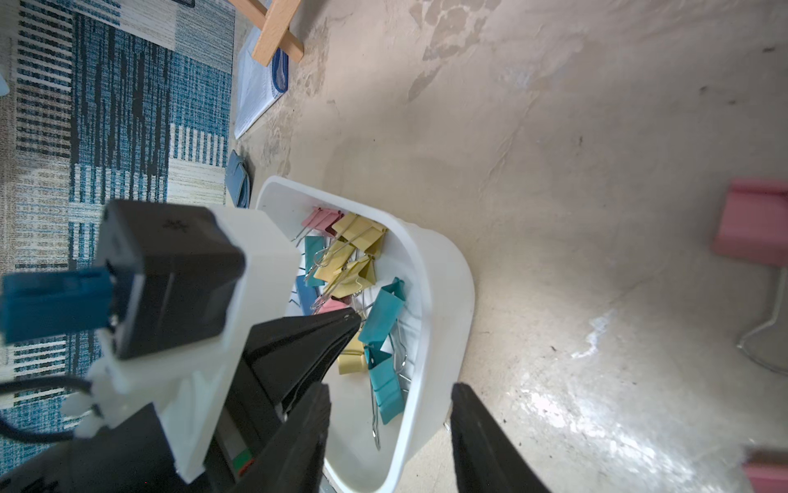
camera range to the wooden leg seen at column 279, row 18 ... 296mm
